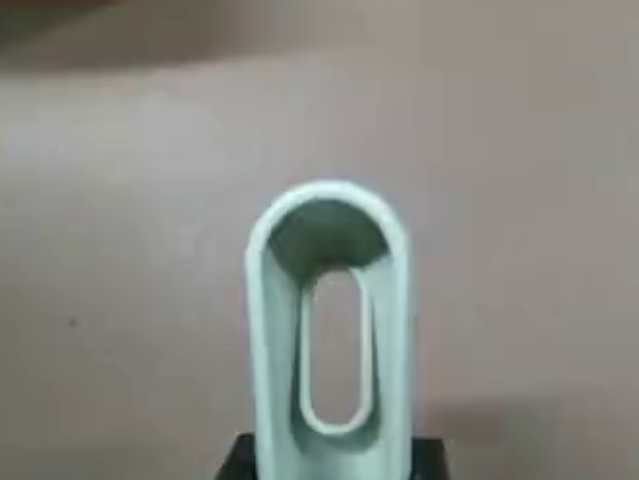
[request] I'm trying to tell which is farther from the camera, the spot at pixel (121, 360) or the spot at pixel (295, 244).
[reply] I'd go with the spot at pixel (121, 360).
[request] I want to know how far the spot at pixel (514, 384) is from the camera. Round it.
[reply] The camera is 23 centimeters from the spot at pixel (514, 384).
[request] What depth would a depth sensor at the camera report for the spot at pixel (155, 378)? Round it.
[reply] That's 25 centimeters.
[request] Tell me the distance from the viewpoint to the spot at pixel (163, 293). Round it.
[reply] It's 26 centimeters away.
[request] Find the depth of the spot at pixel (628, 386). Round it.
[reply] I'd say 23 centimeters.
[request] Could you estimate how far the spot at pixel (403, 179) is from the camera? Round it.
[reply] I'd estimate 25 centimeters.
[request] Straight-line distance, the spot at pixel (403, 179) to the spot at pixel (295, 244)? Round it.
[reply] Best guess: 11 centimeters.
[request] how far apart the spot at pixel (163, 293) and the spot at pixel (514, 384)
Round it.
[reply] The distance is about 12 centimeters.
